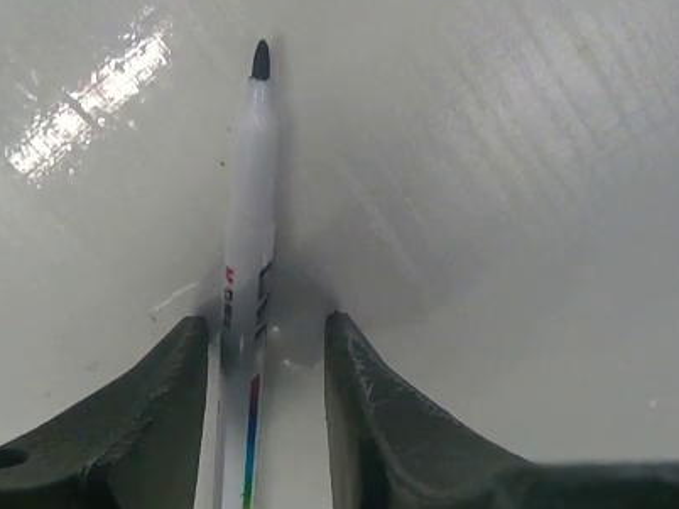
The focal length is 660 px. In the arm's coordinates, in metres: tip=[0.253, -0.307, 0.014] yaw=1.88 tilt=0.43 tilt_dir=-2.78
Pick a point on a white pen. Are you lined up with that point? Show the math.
White pen: pixel (250, 224)
Where the gripper would land: (266, 327)
Gap right in the image: about -0.002 m
Gap up in the image: about 0.026 m
Image right, in the arm's axes = (cos(yaw), sin(yaw)) = (cos(1.88), sin(1.88)) = (-0.304, 0.953)
Image up, in the arm's axes = (-sin(yaw), cos(yaw)) = (-0.953, -0.304)
Move = gap right * image right + gap up * image up = -0.002 * (-0.304, 0.953) + 0.026 * (-0.953, -0.304) = (-0.024, -0.010) m
Target = tip + move = (0.253, -0.307) + (-0.024, -0.010) = (0.229, -0.317) m
Length of the move = sqrt((-0.024)^2 + (-0.010)^2) = 0.026 m
Lined up (within 0.02 m)? 0.026 >= 0.02, so no
